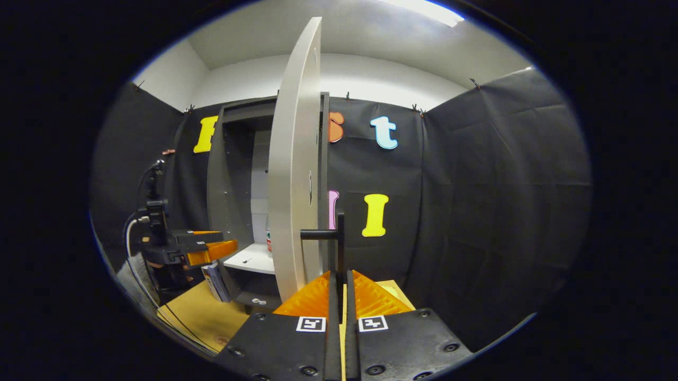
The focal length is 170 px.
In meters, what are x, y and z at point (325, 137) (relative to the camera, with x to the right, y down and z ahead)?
(-0.041, -0.178, 0.445)

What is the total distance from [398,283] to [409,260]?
9.42 inches

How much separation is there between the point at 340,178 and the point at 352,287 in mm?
943

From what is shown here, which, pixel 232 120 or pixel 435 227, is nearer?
pixel 232 120

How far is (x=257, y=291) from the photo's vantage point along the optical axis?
21.43 inches

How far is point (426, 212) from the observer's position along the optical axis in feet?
3.46

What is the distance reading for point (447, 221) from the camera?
87.2 cm

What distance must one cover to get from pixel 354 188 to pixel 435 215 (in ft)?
1.88

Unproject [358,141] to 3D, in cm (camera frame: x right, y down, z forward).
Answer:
(11.8, -38.6, 103.8)

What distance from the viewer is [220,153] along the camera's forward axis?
0.47m

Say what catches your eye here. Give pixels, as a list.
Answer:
- door handle [340,241]
- pale cable [128,232]

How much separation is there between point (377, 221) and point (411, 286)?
68.0cm

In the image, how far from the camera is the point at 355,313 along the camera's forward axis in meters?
0.07

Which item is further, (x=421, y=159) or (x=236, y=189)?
(x=421, y=159)

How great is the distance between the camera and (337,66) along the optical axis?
1.06 meters

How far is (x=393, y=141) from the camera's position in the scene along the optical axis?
42.27 inches

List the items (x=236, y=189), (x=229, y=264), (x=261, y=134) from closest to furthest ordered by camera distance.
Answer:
(x=229, y=264), (x=236, y=189), (x=261, y=134)

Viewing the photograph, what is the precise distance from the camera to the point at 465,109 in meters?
0.69
